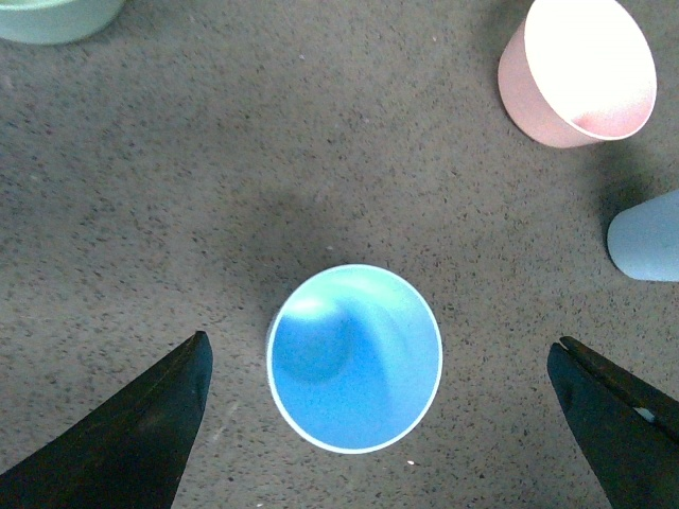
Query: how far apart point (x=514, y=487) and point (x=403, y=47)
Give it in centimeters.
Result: 31.2 cm
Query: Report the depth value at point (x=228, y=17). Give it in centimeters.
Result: 26.8 cm
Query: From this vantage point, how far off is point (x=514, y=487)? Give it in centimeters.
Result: 27.2 cm
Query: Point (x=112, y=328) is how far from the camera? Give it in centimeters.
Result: 22.0 cm
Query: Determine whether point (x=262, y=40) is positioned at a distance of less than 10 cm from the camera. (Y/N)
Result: N
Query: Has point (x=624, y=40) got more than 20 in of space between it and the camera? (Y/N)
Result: N
